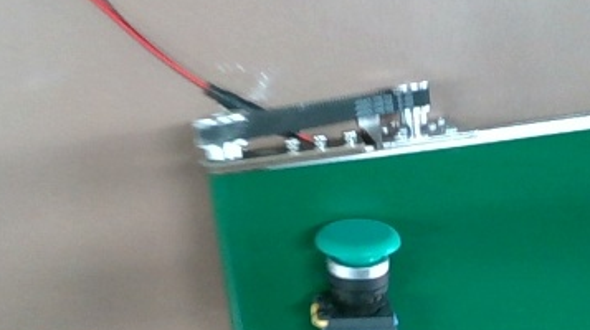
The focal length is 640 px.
**Question:** i wonder if the green-capped button located at <352, 241> is wider than 5 cm
A) Yes
B) No
**Answer:** B)

**Question:** Measure the green conveyor belt located at <589, 269> to the green-capped button located at <352, 241>, straight line.
A) 11.9 cm
B) 4.0 cm
C) 6.9 cm
D) 20.6 cm
**Answer:** A)

**Question:** depth of the green-capped button located at <352, 241>
A) 12.4 cm
B) 30.9 cm
C) 19.5 cm
D) 48.8 cm
**Answer:** B)

**Question:** Tell me how long the green-capped button located at <352, 241> is, end to end.
A) 4.1 cm
B) 2.0 cm
**Answer:** A)

